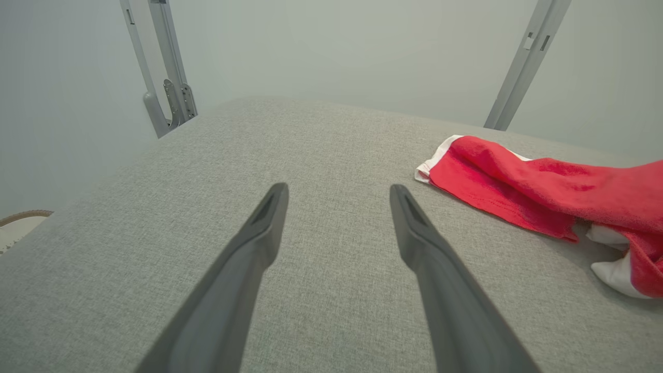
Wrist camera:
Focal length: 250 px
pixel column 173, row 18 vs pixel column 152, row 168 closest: pixel column 152, row 168
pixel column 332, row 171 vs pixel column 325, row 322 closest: pixel column 325, row 322
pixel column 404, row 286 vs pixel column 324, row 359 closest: pixel column 324, row 359
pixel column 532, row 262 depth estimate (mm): 207
